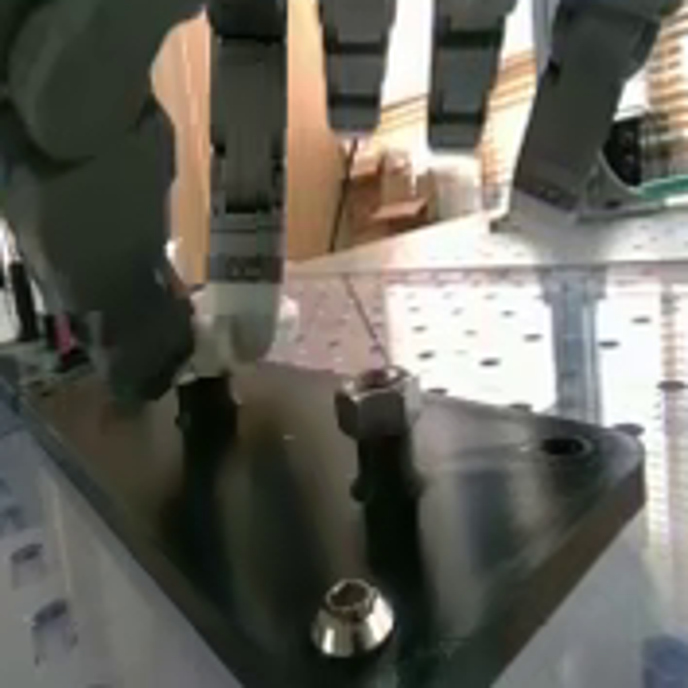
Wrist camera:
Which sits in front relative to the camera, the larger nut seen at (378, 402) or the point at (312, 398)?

the larger nut seen at (378, 402)

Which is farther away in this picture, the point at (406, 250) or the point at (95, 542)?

the point at (406, 250)

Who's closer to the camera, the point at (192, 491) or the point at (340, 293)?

the point at (192, 491)

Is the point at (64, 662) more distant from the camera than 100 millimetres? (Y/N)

N

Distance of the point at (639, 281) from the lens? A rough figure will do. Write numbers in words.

two hundred twenty-eight millimetres

